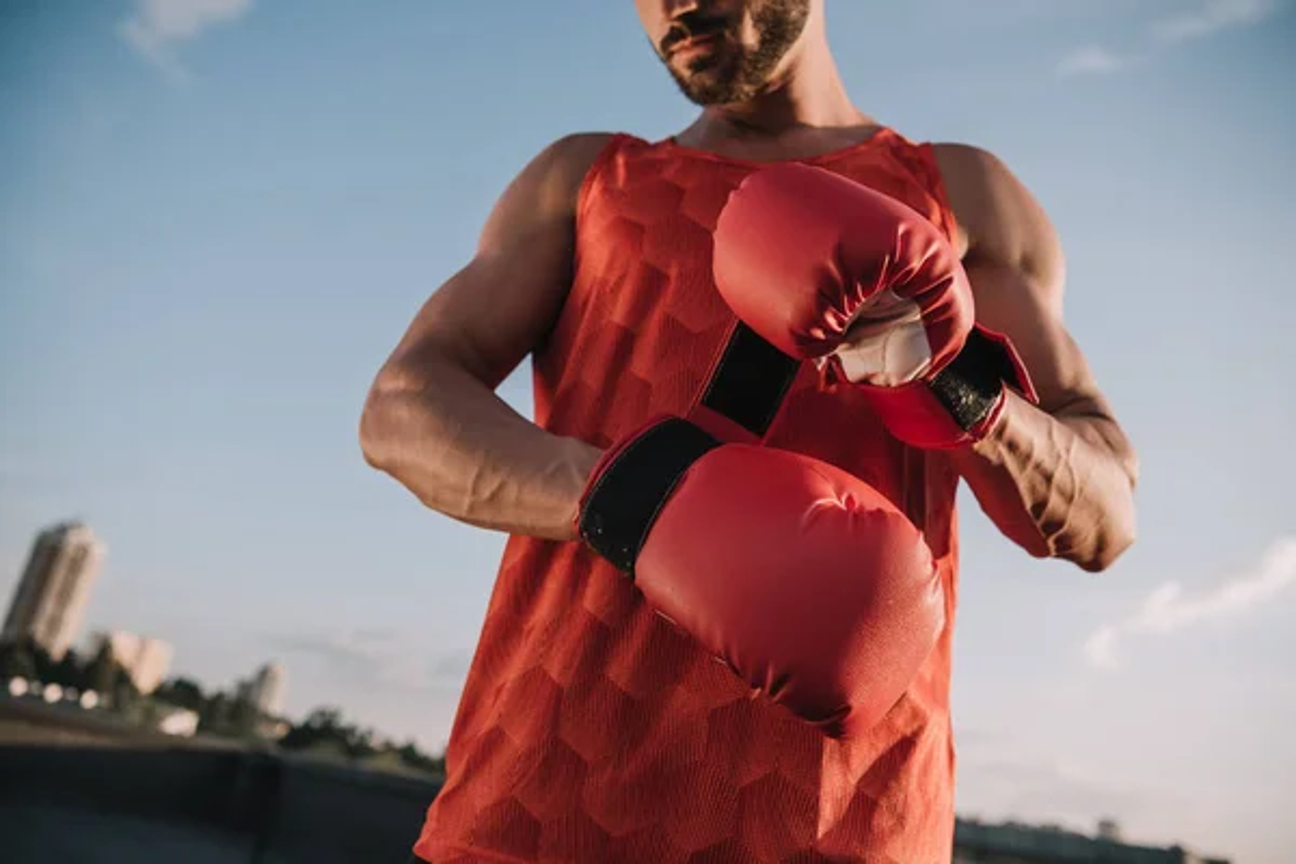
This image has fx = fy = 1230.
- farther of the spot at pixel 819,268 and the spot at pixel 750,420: the spot at pixel 750,420
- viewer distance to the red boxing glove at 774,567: 84.0cm
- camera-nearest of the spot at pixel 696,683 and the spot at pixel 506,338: the spot at pixel 696,683
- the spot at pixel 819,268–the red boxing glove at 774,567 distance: 22.3cm
